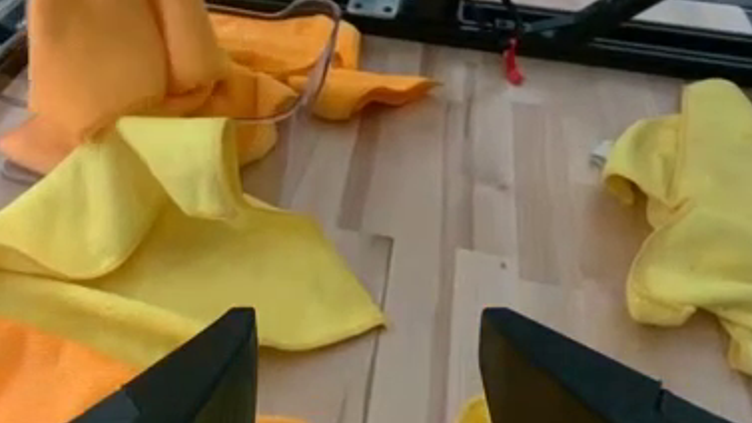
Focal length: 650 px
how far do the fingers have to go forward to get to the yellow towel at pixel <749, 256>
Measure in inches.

About 11.2 in

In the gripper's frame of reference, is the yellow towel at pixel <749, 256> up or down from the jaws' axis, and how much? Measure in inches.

4.2 in down

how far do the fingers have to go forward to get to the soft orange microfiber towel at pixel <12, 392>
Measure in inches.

About 7.8 in

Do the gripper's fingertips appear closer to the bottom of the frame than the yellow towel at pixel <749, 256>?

Yes

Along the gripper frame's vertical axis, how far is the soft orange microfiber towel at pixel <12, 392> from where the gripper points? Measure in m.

0.149 m down

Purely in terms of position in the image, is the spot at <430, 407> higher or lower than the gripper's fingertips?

Lower

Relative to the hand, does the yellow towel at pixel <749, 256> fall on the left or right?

Right

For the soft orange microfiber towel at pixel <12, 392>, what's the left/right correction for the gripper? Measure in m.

0.173 m to the left

